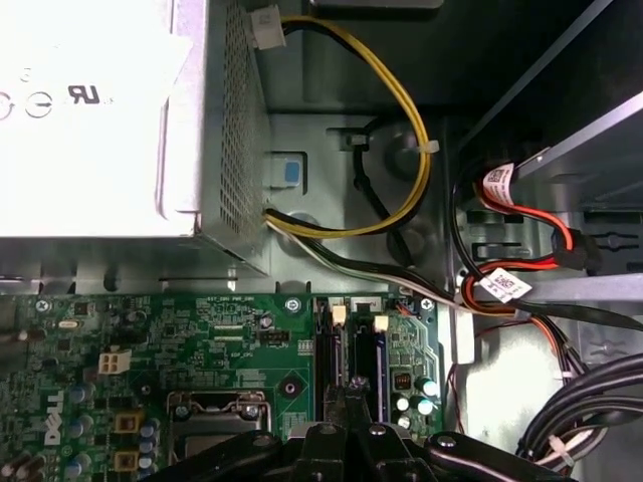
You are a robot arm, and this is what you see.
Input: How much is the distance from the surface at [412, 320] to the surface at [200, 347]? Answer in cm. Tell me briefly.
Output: The surface at [200, 347] lies at a distance from the surface at [412, 320] of about 11.5 cm.
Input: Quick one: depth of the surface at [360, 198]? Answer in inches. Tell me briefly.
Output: The surface at [360, 198] lies at roughly 9.3 in from the camera.
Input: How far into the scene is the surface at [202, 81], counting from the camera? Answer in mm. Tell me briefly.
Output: The z-distance from the camera to the surface at [202, 81] is 81 mm.
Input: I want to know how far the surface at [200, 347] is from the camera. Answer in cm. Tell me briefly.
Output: From where the picture was taken, the surface at [200, 347] is about 21.1 cm away.
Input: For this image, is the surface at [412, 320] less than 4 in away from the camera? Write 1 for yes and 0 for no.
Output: 0
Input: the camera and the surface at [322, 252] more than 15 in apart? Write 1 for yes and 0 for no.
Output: 0
